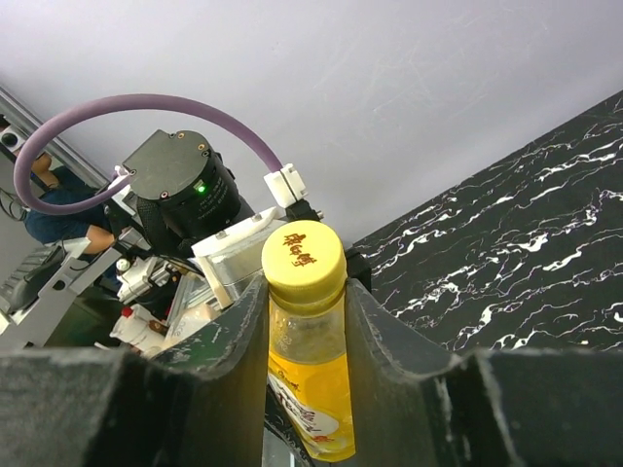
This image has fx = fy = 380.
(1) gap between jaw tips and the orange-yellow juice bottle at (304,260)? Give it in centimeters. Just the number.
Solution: 1.9
